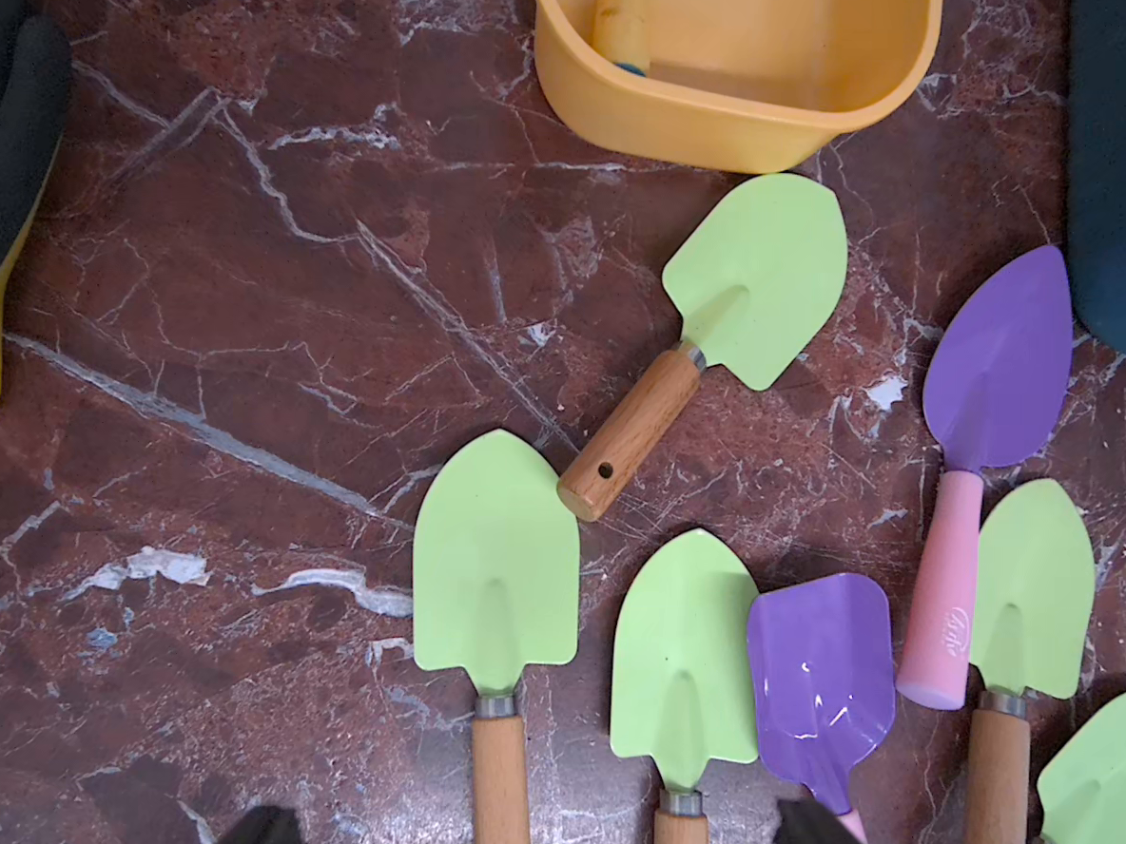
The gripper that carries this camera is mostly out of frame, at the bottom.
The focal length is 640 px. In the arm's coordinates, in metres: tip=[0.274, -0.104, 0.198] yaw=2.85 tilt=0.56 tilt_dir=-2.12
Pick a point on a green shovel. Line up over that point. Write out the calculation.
Green shovel: at (495, 551)
Where the gripper would land: (467, 631)
Error right in the image ≈ 0.013 m
Error up in the image ≈ 0.031 m
Image right, in the arm's axes = (cos(yaw), sin(yaw)) = (cos(2.85), sin(2.85)) = (-0.958, 0.287)
Image up, in the arm's axes = (-sin(yaw), cos(yaw)) = (-0.287, -0.958)
Move = error right * image right + error up * image up = 0.013 * (-0.958, 0.287) + 0.031 * (-0.287, -0.958) = (-0.021, -0.026) m
New position = tip + move = (0.274, -0.104) + (-0.021, -0.026) = (0.253, -0.130) m
Length of the move = sqrt((-0.021)^2 + (-0.026)^2) = 0.033 m
Already lined up (within 0.02 m)? 0.033 >= 0.02, so no
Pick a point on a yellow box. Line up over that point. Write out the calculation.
Yellow box: at (794, 16)
Where the gripper would land: (467, 631)
Error right in the image ≈ 0.158 m
Error up in the image ≈ 0.271 m
Image right, in the arm's axes = (cos(yaw), sin(yaw)) = (cos(2.85), sin(2.85)) = (-0.958, 0.287)
Image up, in the arm's axes = (-sin(yaw), cos(yaw)) = (-0.287, -0.958)
Move = error right * image right + error up * image up = 0.158 * (-0.958, 0.287) + 0.271 * (-0.287, -0.958) = (-0.229, -0.214) m
New position = tip + move = (0.274, -0.104) + (-0.229, -0.214) = (0.045, -0.318) m
Length of the move = sqrt((-0.229)^2 + (-0.214)^2) = 0.313 m
Already lined up (within 0.02 m)? 0.313 >= 0.02, so no
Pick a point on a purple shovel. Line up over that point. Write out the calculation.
Purple shovel: at (997, 380)
Where the gripper would land: (467, 631)
Error right in the image ≈ 0.260 m
Error up in the image ≈ 0.106 m
Image right, in the arm's axes = (cos(yaw), sin(yaw)) = (cos(2.85), sin(2.85)) = (-0.958, 0.287)
Image up, in the arm's axes = (-sin(yaw), cos(yaw)) = (-0.287, -0.958)
Move = error right * image right + error up * image up = 0.260 * (-0.958, 0.287) + 0.106 * (-0.287, -0.958) = (-0.280, -0.027) m
New position = tip + move = (0.274, -0.104) + (-0.280, -0.027) = (-0.006, -0.131) m
Length of the move = sqrt((-0.280)^2 + (-0.027)^2) = 0.281 m
Already lined up (within 0.02 m)? 0.281 >= 0.02, so no
